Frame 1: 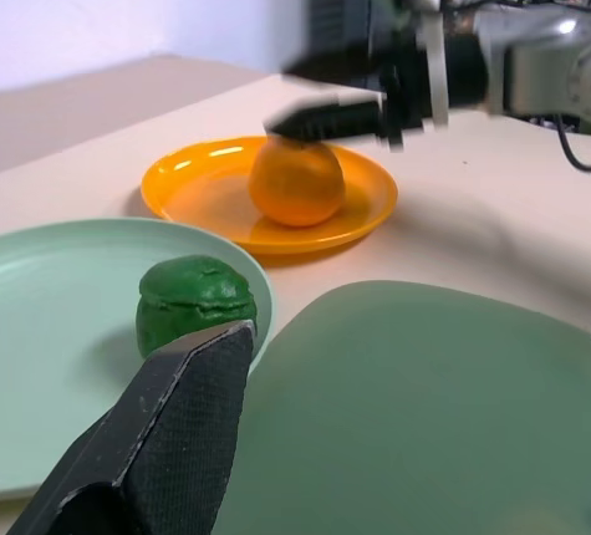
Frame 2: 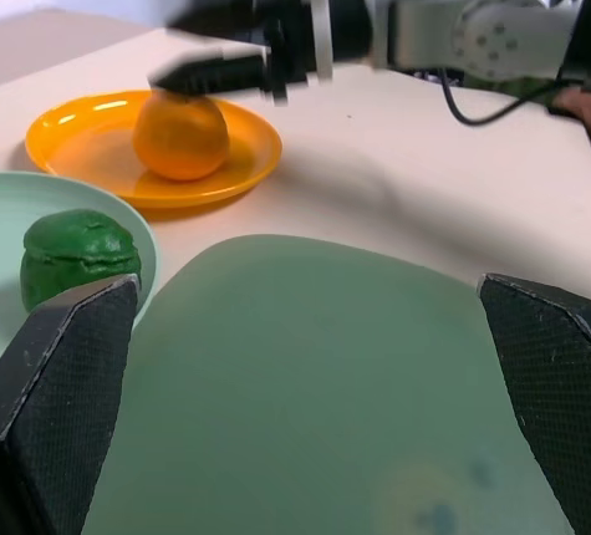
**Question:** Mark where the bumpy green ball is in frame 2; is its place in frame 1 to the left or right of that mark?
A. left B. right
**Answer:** B.

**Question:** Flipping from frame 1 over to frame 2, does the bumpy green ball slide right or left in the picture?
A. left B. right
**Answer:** A.

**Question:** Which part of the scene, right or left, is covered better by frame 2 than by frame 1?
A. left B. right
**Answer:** B.

